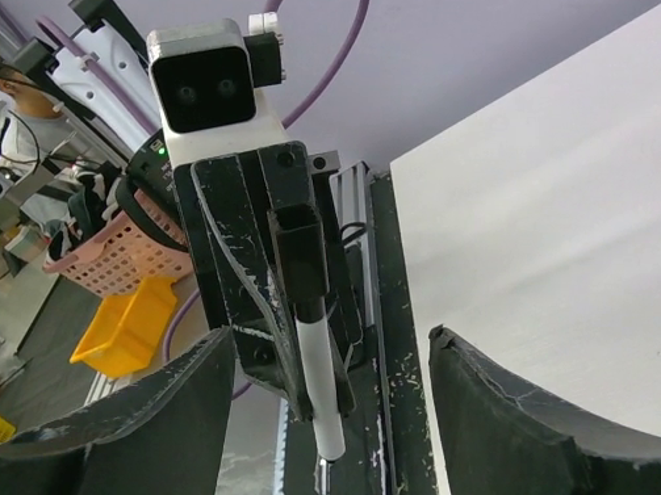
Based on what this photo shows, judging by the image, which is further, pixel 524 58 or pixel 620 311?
pixel 524 58

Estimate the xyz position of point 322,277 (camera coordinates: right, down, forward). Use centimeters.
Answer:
(-0.2, 0.8, 13.5)

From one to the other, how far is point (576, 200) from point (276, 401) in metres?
0.390

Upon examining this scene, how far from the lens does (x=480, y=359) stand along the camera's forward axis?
0.372 ft

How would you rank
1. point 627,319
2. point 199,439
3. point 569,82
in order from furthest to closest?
1. point 569,82
2. point 627,319
3. point 199,439

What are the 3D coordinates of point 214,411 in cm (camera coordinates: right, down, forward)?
(-2.8, 3.9, 12.1)

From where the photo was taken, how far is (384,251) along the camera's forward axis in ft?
2.190

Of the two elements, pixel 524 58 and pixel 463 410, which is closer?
pixel 463 410

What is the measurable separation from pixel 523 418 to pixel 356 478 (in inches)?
16.19

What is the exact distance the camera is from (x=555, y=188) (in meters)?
0.547

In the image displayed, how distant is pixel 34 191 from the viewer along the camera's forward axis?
850 millimetres

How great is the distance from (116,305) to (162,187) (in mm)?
690

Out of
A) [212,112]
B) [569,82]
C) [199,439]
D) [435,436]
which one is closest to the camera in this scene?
[199,439]

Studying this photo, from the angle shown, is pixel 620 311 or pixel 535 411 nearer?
pixel 535 411

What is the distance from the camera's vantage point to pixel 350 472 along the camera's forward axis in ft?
1.502

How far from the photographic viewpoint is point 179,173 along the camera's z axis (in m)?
0.224

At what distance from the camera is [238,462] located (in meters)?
0.552

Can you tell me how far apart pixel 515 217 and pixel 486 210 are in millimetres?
43

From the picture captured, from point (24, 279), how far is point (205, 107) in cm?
567.8

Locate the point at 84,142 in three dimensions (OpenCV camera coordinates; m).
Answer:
(-0.390, -0.166, 0.825)

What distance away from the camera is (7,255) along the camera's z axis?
5340mm

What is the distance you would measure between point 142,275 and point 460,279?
633mm

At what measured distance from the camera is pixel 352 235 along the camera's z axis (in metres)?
0.713
